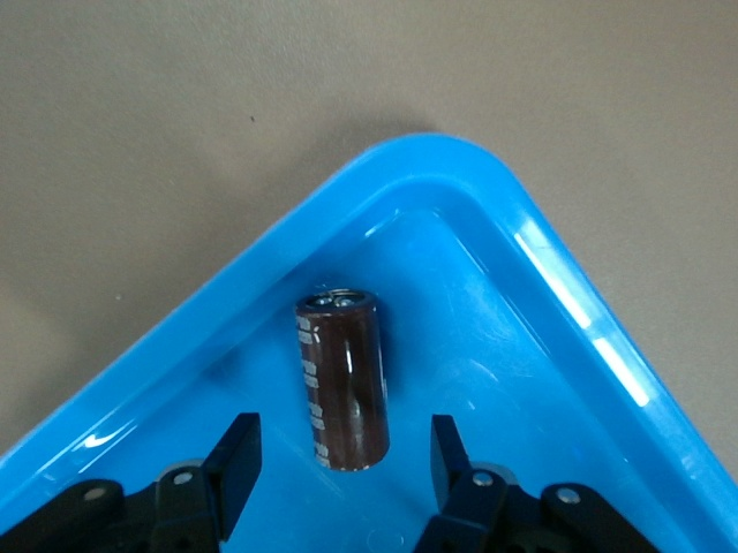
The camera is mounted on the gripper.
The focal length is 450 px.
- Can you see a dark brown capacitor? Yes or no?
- yes
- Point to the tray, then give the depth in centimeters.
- <426, 154>, 13.2 cm
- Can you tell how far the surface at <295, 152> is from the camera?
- about 16.5 cm
